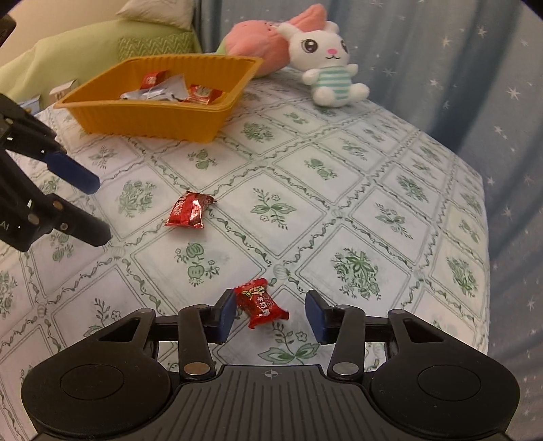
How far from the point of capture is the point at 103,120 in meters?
0.257

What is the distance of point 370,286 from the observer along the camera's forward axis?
19.9 centimetres

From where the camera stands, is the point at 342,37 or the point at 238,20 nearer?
the point at 342,37

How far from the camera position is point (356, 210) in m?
0.250

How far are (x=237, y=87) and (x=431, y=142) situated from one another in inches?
16.58

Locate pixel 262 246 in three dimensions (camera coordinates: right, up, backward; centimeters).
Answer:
(-0.7, -0.9, -20.9)

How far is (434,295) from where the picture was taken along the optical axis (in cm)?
19.8

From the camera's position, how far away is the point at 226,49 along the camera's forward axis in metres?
0.388

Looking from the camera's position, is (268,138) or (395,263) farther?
(268,138)

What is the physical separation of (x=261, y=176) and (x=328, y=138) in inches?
5.44

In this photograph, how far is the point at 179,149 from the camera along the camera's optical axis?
0.277 meters

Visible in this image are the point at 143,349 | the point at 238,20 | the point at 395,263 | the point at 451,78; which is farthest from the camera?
the point at 238,20

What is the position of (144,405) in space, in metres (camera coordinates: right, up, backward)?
(-0.027, -0.037, -0.040)

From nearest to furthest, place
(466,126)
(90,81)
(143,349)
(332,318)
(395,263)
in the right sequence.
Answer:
(143,349) < (332,318) < (395,263) < (90,81) < (466,126)

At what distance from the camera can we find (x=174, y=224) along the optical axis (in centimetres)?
19.6

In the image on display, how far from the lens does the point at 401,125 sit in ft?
1.488

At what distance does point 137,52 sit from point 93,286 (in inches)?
50.64

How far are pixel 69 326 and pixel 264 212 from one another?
19.5 cm

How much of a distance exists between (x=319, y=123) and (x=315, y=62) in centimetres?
12.5

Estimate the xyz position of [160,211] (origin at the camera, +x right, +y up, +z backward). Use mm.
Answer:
(-100, 21, -215)

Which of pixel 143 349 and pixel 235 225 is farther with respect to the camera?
pixel 235 225

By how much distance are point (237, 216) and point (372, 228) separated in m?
0.131

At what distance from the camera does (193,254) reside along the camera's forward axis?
7.63 inches
